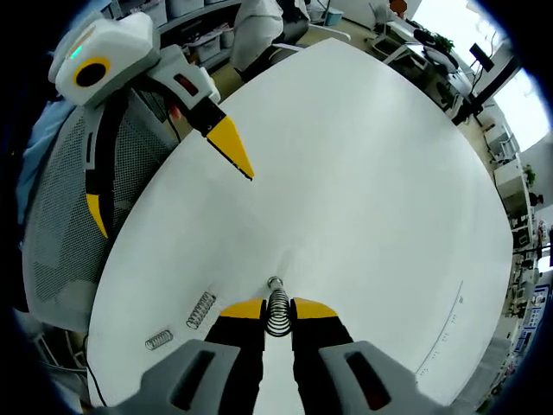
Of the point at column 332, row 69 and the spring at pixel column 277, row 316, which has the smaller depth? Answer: The spring at pixel column 277, row 316.
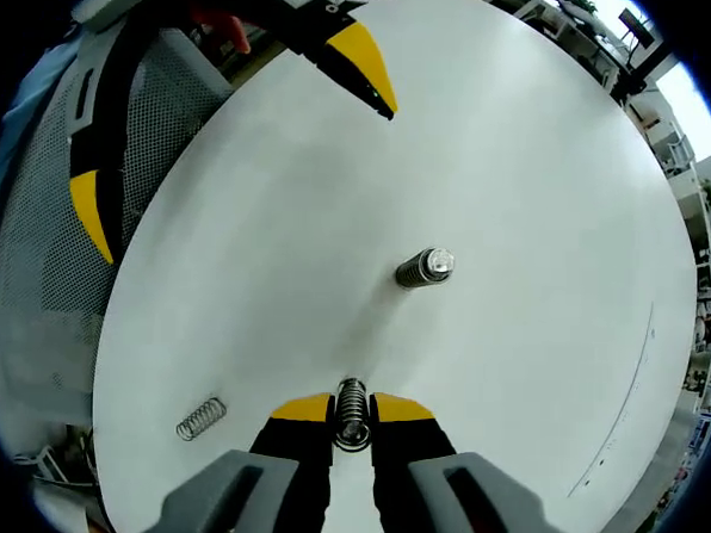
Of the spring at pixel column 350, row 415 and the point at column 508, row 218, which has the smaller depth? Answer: The spring at pixel column 350, row 415.
